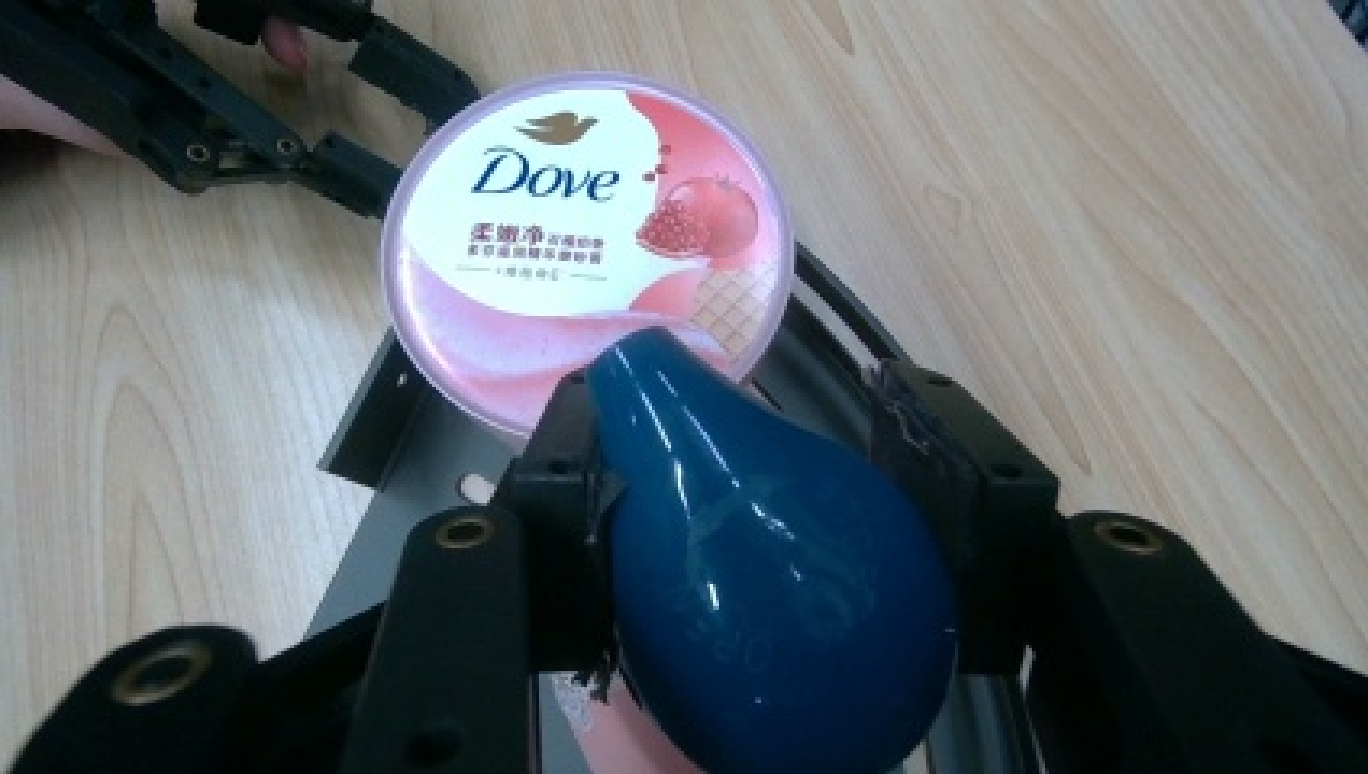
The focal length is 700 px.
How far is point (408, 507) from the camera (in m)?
0.21
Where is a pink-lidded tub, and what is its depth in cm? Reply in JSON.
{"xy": [585, 220], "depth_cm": 16.6}
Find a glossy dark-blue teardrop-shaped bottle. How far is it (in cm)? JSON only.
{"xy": [785, 601], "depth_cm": 6.9}
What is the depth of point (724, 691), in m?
0.07
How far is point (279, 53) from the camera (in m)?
0.23
